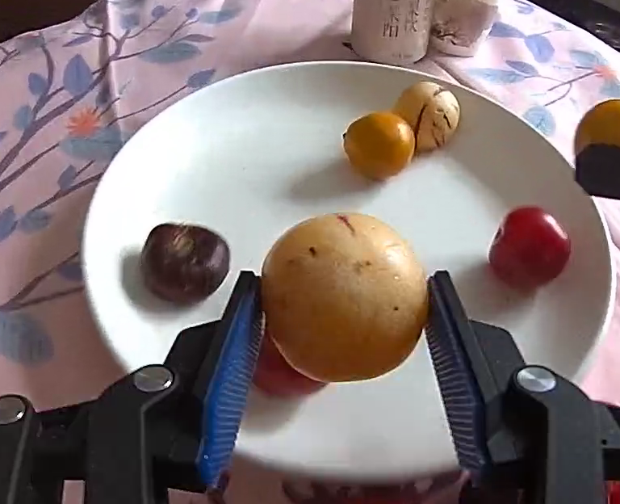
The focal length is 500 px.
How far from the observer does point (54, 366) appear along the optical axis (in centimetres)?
20.5

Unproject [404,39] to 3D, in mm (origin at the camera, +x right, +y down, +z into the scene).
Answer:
(73, -164, 355)

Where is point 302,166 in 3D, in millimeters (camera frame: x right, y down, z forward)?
(-5, -50, 288)

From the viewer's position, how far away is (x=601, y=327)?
0.605ft

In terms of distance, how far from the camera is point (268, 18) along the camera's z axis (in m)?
0.420

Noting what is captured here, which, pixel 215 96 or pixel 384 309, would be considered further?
pixel 215 96

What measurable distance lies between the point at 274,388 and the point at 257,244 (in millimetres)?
90

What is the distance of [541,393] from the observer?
75mm

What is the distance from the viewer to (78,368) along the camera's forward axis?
0.206 m

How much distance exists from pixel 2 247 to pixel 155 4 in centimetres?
30.8

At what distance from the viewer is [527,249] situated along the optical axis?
0.690 ft

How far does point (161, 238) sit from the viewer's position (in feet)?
0.728

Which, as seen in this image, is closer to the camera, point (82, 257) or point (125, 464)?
point (125, 464)

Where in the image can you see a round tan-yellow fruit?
(344, 296)

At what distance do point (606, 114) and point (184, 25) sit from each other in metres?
0.371

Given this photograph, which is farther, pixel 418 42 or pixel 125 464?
pixel 418 42

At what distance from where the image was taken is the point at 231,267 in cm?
24.2

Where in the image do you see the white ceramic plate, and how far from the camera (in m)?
(219, 149), 0.288 m

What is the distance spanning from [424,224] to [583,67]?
249 millimetres
